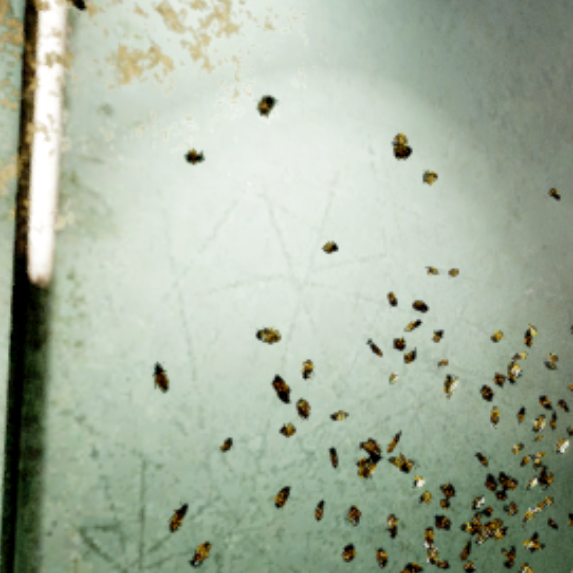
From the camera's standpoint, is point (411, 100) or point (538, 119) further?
point (538, 119)

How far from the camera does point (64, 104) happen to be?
0.85 meters

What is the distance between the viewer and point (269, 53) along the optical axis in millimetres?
984

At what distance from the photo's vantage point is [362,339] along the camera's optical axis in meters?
1.05

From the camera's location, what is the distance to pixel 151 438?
88 cm

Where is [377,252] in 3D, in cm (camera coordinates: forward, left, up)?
(107, -14, 5)

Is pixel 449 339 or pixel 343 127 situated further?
pixel 449 339

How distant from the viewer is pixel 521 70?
4.05 ft

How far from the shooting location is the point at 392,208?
1.09 metres

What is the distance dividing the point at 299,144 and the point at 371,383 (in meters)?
0.37

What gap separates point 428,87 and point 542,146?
0.28 meters

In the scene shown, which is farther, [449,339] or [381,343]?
[449,339]

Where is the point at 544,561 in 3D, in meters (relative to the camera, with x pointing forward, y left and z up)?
(1.28, -0.53, -0.56)

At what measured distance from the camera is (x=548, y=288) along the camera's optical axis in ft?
4.19

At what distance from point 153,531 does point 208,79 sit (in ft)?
1.94

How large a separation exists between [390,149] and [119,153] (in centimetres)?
42

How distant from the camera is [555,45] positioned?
50.3 inches

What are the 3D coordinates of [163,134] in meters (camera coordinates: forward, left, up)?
(0.91, 0.15, 0.18)

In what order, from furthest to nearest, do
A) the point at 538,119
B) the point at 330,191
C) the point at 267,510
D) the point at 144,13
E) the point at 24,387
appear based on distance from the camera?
the point at 538,119 → the point at 330,191 → the point at 267,510 → the point at 144,13 → the point at 24,387

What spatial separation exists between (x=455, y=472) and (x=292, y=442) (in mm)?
352

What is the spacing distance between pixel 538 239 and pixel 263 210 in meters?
0.57

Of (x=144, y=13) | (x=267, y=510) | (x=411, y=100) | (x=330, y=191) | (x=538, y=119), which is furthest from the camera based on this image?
(x=538, y=119)

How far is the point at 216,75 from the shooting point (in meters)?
0.94
